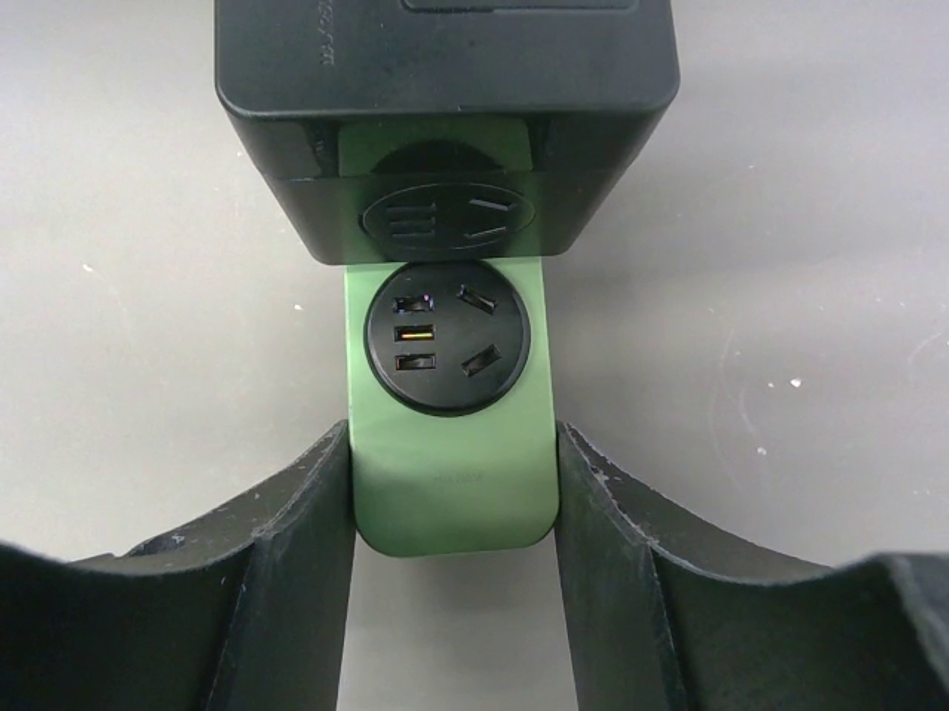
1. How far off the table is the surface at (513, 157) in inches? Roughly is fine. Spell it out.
Three inches.
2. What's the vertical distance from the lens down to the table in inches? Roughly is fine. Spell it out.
Six inches.
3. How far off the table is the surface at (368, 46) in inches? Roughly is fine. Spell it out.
Four inches.
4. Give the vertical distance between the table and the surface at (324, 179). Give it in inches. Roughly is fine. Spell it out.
Three inches.
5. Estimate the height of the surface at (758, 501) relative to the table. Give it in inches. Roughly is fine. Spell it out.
Zero inches.
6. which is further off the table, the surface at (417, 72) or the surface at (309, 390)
The surface at (417, 72).
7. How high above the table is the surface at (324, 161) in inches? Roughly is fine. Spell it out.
Three inches.
